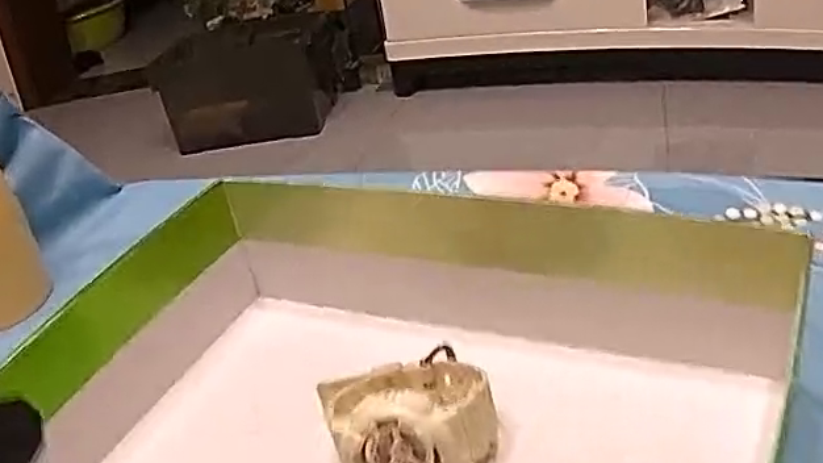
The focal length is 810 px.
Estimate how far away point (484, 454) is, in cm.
29.7
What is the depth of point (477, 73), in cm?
185.8
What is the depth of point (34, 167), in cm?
50.1
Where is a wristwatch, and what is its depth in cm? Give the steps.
Pixel: (413, 430)
Edge pixels: (336, 456), (496, 406)
Apparent size = √((496 - 336)² + (456 - 406)²) = 168 px
Physical size ≈ 6.1 cm
Depth = focal length · physical size / apparent size = 810 · 6.1 / 168 = 29.4 cm
